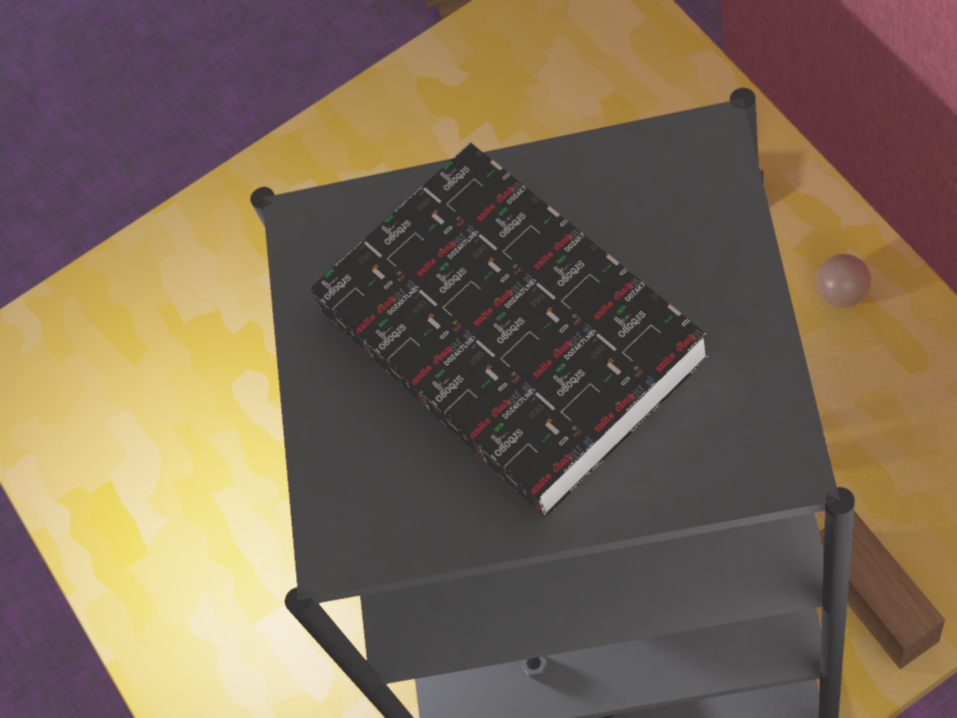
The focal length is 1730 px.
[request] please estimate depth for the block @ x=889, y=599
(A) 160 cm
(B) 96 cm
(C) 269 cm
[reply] (A) 160 cm
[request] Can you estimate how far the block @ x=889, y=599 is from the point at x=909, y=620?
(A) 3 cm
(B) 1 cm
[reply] (A) 3 cm
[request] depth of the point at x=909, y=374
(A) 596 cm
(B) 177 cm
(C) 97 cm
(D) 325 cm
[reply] (B) 177 cm
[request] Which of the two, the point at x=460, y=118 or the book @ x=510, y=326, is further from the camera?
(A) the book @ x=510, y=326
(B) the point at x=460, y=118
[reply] (B) the point at x=460, y=118
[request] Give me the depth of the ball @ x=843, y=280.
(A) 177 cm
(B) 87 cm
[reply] (A) 177 cm
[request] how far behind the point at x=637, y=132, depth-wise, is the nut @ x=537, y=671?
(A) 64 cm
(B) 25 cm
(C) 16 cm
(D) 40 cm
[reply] (B) 25 cm
